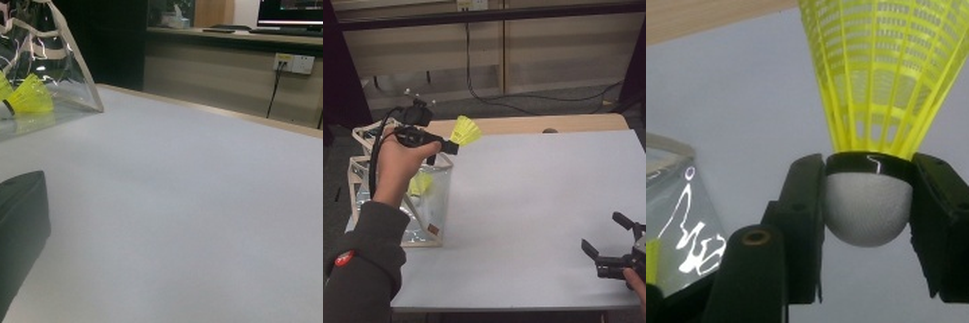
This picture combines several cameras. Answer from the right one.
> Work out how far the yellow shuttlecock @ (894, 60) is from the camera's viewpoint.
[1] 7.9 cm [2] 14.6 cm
[1]
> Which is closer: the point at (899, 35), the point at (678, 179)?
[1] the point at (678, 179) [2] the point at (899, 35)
[2]
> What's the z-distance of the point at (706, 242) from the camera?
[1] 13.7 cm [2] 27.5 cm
[2]
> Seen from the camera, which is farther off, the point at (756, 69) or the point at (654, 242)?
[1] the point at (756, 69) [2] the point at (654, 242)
[1]
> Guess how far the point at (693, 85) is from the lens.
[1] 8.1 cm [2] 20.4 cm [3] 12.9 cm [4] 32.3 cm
[4]
